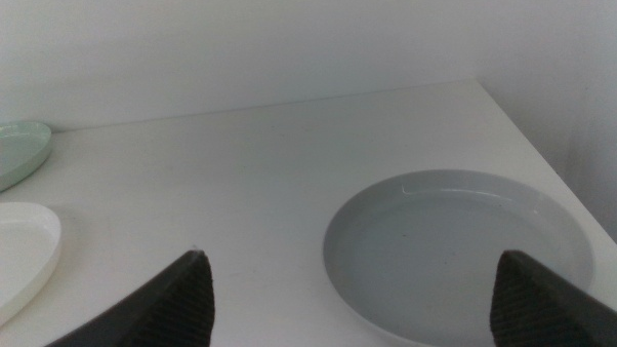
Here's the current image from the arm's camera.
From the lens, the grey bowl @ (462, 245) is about 0.361 metres away.
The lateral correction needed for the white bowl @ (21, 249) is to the left.
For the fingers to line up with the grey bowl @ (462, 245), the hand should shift 0.099 metres right.
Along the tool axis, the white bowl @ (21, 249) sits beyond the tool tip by 0.255 metres.
